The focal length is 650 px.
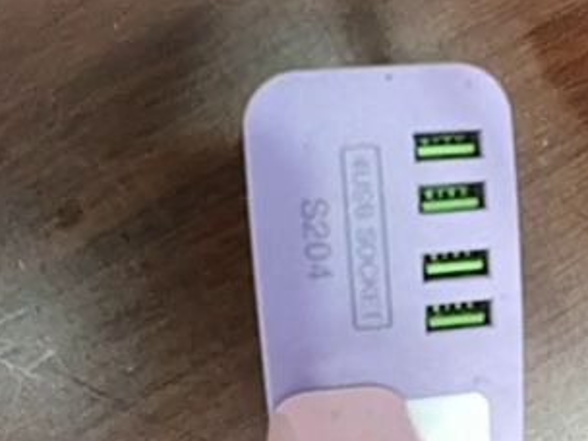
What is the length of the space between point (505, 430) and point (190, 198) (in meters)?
0.083

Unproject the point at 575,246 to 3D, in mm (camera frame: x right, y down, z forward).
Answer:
(67, 6, 145)

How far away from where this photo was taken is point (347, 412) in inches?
4.10

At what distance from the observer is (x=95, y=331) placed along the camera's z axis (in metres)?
0.147

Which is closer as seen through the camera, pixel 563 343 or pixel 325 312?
pixel 325 312

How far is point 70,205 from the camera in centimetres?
14.5

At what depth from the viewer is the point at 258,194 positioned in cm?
11.4

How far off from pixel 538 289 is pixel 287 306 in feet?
0.217

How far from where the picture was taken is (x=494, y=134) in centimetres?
11.3

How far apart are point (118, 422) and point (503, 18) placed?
5.21 inches

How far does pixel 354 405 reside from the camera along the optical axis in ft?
0.352

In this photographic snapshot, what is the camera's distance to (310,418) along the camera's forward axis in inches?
4.05

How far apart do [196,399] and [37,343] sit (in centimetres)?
4.1

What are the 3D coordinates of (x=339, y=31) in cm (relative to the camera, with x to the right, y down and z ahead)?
(1.0, -4.3, 14.3)

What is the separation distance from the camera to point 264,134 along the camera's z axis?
0.373ft

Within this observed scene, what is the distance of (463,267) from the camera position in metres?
0.115

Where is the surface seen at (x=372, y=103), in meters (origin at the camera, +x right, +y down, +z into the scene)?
(0.014, -0.021, 0.113)

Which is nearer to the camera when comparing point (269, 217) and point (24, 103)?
point (269, 217)

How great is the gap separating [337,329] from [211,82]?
64 millimetres

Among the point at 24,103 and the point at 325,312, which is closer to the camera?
the point at 325,312

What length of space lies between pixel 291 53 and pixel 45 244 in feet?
0.236
